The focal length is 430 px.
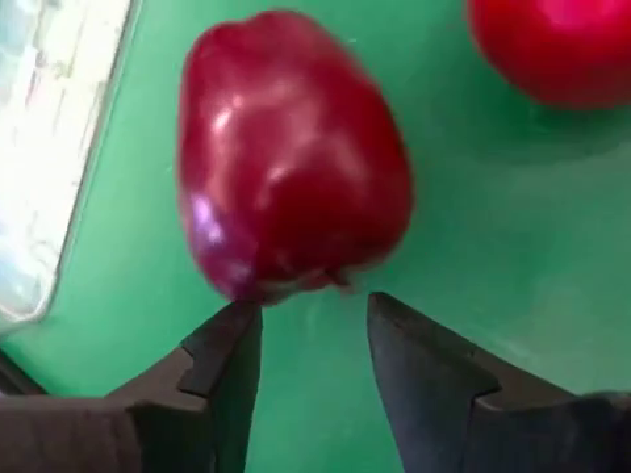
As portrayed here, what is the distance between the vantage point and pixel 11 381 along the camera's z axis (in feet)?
0.720

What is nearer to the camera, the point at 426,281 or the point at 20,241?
the point at 426,281

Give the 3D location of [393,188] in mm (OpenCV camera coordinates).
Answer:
(19, -12, 105)

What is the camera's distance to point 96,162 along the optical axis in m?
0.195

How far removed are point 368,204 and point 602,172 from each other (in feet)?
0.268

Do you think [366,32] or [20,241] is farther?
[20,241]

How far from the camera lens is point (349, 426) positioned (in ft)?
0.555

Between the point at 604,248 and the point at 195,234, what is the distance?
0.122m

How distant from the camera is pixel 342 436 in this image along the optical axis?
171mm

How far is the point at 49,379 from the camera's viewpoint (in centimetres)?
22.5

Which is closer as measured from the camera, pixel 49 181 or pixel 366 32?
pixel 366 32

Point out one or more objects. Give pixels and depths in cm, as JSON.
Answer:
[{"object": "dark red apple", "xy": [291, 150], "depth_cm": 9.5}]

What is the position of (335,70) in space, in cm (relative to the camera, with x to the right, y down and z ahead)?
(0.5, -4.1, 10.6)

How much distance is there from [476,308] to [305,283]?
0.240 feet

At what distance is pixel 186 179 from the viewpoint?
0.342 feet

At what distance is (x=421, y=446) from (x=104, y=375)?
18.7 centimetres

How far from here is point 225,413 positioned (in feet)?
0.209

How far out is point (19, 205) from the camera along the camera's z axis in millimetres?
214
